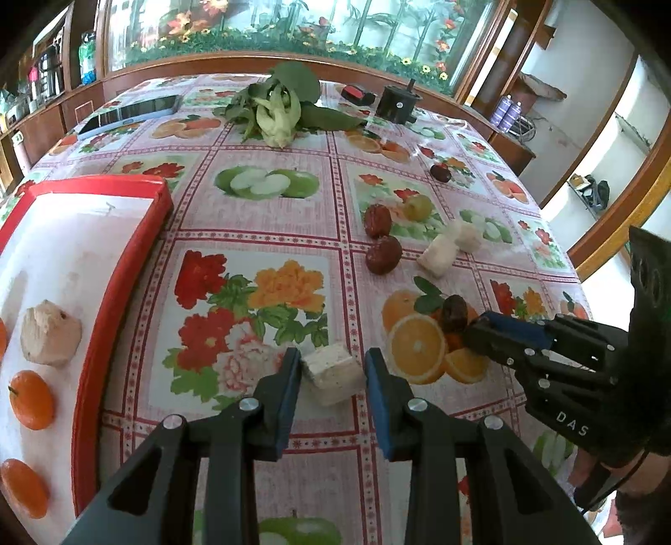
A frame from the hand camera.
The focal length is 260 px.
Prompt: Measure the width of the pale white fruit chunk near column 334, row 375 from the image. In cm, please.
Response: 2 centimeters.

Prompt: Say the depth of the bok choy near column 277, row 109. In cm, please.
Response: 21 centimeters.

Prompt: What is the Euclidean distance between the red tray near column 126, row 268 and the pale white fruit chunk near column 334, row 375 (cm)?
Response: 11 centimeters.

Prompt: Identify the one closer to the camera: the flowered tablecloth near column 252, row 218 or the red tray near column 126, row 268.
Response: The red tray.

